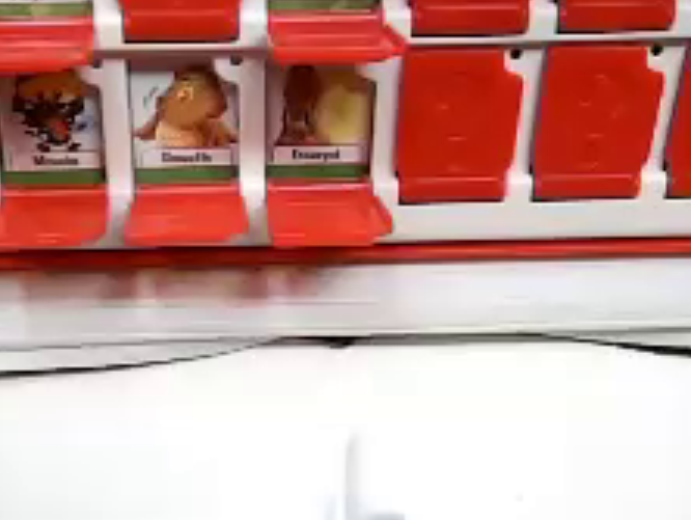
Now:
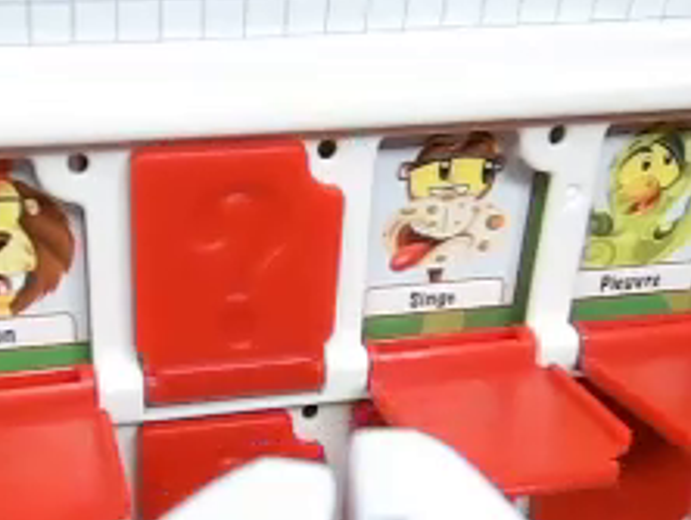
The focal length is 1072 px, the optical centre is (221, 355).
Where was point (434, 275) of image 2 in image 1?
out of view
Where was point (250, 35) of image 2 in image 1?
out of view
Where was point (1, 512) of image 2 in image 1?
out of view
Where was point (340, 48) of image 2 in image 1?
out of view
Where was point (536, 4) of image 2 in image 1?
out of view
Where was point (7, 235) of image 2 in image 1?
out of view
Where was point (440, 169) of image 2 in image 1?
out of view
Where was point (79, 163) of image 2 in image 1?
out of view
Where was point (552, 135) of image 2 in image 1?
out of view
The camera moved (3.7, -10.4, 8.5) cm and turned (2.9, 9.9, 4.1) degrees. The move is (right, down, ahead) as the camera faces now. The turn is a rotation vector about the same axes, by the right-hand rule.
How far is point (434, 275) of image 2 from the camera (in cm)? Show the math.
In image 1: out of view, so can't triangulate
Estimated depth ~ 15.4 cm
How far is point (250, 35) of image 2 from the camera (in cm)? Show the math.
In image 1: out of view, so can't triangulate
Estimated depth ~ 12.9 cm
